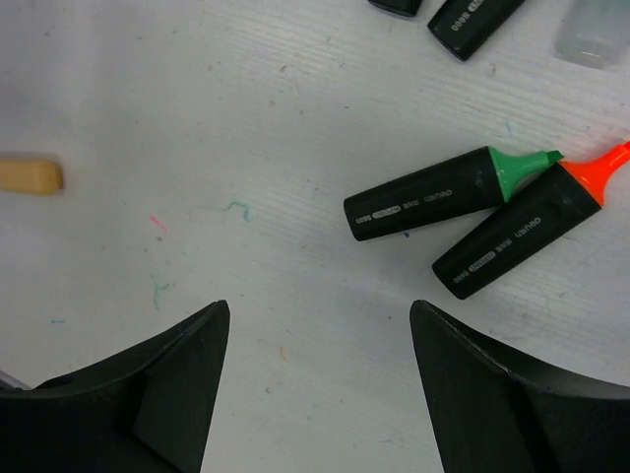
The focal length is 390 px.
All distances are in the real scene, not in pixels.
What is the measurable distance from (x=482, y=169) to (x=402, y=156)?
4.1 centimetres

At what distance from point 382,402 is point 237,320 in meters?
0.103

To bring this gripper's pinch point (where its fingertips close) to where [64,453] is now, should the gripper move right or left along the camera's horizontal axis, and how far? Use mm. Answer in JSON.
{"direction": "left", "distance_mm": 36}

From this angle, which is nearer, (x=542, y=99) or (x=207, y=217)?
(x=542, y=99)

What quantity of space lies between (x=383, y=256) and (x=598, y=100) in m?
0.118

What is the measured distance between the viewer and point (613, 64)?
156 mm

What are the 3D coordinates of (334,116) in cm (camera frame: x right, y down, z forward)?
(0.6, -6.4, 19.8)

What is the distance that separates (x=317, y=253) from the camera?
0.221m

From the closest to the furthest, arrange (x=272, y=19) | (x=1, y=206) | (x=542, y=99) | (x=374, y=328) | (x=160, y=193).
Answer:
(x=542, y=99)
(x=272, y=19)
(x=374, y=328)
(x=160, y=193)
(x=1, y=206)

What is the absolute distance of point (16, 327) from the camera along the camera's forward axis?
323 mm

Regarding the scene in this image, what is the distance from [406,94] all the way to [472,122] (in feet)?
0.111

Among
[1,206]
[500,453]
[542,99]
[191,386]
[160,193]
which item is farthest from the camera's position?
[1,206]

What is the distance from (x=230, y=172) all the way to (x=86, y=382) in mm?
166

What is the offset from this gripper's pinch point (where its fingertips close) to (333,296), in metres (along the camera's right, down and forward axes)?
(0.007, 0.013, 0.075)

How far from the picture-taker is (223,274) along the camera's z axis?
0.801ft

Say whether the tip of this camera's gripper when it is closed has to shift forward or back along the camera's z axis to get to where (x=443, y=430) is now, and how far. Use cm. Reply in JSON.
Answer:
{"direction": "back", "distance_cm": 4.1}

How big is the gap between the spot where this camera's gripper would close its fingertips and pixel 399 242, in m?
0.071

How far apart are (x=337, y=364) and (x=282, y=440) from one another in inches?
3.09

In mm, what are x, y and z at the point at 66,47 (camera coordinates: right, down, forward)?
(-159, -121, 237)

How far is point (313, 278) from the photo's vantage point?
0.225 m

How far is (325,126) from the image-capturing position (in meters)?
0.201

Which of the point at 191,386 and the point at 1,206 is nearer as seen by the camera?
the point at 191,386

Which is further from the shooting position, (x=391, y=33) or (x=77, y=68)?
(x=77, y=68)

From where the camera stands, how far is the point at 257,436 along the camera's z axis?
0.271 meters

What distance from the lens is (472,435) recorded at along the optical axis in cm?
8.7

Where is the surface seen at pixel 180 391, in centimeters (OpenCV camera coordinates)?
(-3.6, 3.8, 9.8)

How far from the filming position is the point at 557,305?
0.617 ft
